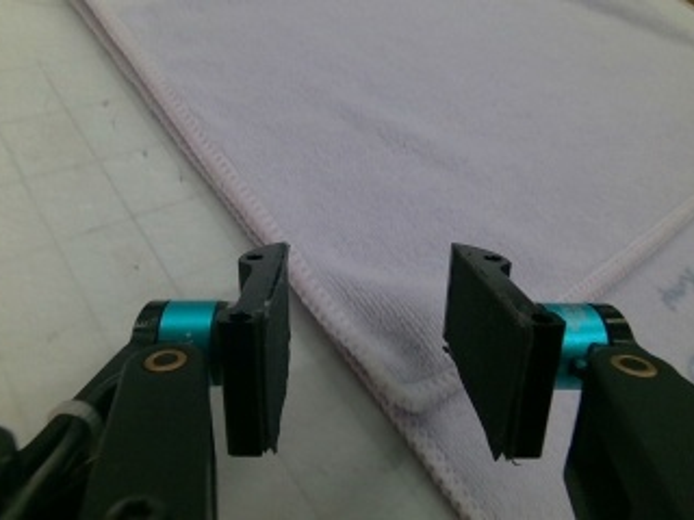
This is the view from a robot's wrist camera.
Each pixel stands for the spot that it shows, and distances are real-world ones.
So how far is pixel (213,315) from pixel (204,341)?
0.5 centimeters
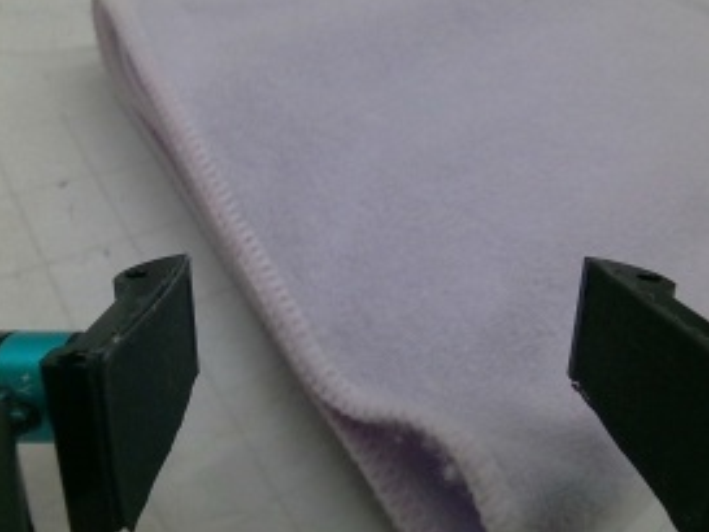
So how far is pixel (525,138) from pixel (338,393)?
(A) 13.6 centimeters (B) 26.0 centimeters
(A)
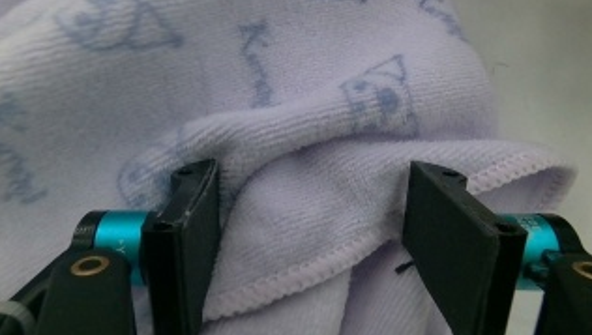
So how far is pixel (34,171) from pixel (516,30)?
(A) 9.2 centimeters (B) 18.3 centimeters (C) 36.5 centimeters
(B)
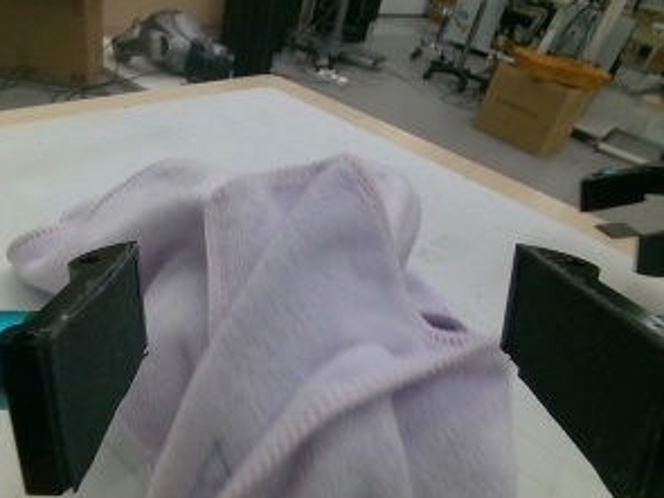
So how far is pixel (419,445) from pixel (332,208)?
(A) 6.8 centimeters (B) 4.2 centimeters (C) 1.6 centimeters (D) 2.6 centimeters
(A)
